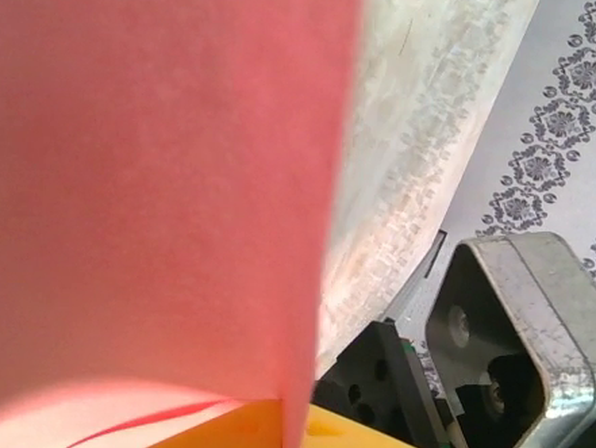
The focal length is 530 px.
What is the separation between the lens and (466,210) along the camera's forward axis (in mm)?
733

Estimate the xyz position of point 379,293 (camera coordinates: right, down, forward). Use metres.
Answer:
(0.068, 0.058, 0.452)

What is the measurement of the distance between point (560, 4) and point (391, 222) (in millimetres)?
411

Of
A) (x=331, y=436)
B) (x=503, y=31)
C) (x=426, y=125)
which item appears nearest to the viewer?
(x=331, y=436)

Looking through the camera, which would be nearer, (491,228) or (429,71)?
(429,71)

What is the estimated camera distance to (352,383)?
0.158 meters

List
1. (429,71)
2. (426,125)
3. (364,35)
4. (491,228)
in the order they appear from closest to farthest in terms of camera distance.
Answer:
(364,35) < (429,71) < (426,125) < (491,228)

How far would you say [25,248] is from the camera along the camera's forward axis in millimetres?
85

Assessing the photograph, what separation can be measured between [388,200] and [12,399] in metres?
0.247

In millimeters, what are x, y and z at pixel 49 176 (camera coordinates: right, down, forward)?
(-40, -8, 84)

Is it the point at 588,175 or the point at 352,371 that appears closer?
the point at 352,371

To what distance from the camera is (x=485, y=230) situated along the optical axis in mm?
732

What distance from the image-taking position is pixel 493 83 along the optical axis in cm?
49.4

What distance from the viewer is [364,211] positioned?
0.901 feet

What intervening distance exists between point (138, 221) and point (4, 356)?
34 mm

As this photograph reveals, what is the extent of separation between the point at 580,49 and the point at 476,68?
0.309m

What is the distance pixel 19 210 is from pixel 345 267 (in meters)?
0.225

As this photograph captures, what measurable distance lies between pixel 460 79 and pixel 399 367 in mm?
251

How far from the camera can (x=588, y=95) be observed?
61.8 centimetres

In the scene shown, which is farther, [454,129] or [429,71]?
[454,129]

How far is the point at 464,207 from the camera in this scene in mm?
734

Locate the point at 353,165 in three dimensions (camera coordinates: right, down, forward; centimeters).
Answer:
(2.3, -2.4, 22.1)

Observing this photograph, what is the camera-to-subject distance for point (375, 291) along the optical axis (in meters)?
0.432
